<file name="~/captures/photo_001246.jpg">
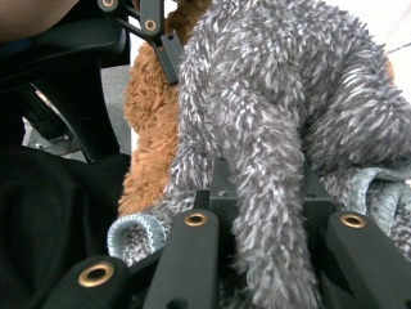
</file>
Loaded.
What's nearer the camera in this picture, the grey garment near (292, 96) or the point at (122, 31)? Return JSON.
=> {"estimate": "grey garment near (292, 96)"}
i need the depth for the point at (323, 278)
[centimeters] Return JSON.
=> {"estimate_cm": 6.6}
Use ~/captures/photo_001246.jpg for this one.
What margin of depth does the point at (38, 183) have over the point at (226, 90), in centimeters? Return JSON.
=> {"estimate_cm": 23.8}
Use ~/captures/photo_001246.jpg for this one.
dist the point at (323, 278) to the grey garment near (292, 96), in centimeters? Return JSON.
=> {"estimate_cm": 5.1}
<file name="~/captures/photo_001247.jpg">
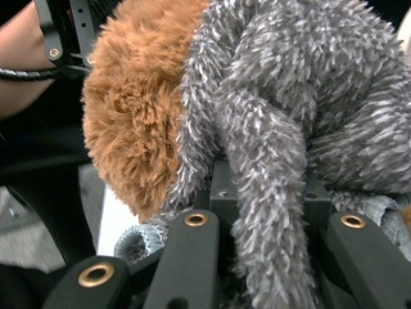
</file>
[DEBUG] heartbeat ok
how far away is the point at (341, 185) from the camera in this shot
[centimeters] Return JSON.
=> {"estimate_cm": 9.1}
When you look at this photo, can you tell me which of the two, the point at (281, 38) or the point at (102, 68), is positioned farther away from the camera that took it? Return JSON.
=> {"estimate": "point at (102, 68)"}
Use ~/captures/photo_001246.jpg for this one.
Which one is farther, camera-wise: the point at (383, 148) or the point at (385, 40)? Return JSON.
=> {"estimate": "point at (385, 40)"}
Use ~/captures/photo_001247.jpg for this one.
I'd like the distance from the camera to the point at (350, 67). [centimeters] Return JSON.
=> {"estimate_cm": 7.9}
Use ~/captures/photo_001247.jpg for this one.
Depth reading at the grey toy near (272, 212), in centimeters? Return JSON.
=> {"estimate_cm": 6.7}
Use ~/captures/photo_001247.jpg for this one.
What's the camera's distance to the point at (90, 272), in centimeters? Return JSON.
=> {"estimate_cm": 6.0}
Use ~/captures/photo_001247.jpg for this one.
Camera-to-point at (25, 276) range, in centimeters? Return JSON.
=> {"estimate_cm": 37.3}
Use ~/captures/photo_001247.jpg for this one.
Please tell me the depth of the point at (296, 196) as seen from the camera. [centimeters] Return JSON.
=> {"estimate_cm": 7.0}
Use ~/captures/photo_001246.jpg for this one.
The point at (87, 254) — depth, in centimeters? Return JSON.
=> {"estimate_cm": 28.9}
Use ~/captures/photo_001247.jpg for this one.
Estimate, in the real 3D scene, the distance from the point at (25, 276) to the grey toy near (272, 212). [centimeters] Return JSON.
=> {"estimate_cm": 41.5}
